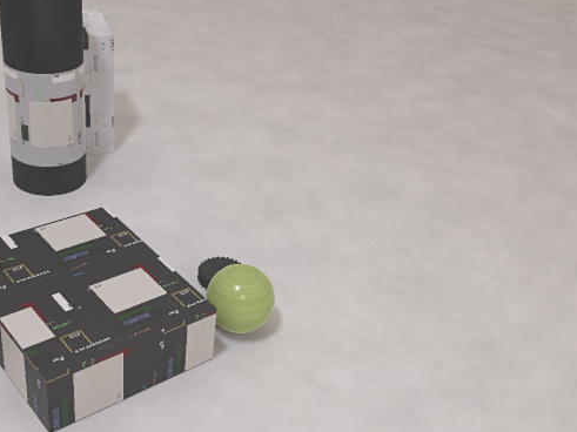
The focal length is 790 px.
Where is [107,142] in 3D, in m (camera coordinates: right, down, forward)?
(-0.237, -0.096, 1.029)

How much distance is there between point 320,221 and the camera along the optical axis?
957mm

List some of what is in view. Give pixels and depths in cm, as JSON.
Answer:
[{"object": "ball", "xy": [241, 297], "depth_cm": 72.5}, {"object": "box", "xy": [82, 314], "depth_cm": 66.9}]

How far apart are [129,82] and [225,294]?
2.028ft

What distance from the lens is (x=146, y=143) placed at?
107.5cm

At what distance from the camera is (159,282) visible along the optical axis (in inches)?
28.27

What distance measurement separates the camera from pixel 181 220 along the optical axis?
92.4cm

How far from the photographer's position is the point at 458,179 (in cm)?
109.2

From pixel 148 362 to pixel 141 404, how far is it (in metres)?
0.04

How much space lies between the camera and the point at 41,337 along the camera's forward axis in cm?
63.8

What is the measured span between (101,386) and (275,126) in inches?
23.81

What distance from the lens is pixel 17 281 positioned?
69.6cm

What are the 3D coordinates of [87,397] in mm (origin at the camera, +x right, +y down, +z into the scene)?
(-165, 149, 641)

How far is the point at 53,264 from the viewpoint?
2.369 ft

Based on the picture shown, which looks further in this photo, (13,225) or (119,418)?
(13,225)

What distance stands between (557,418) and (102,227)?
0.47 metres
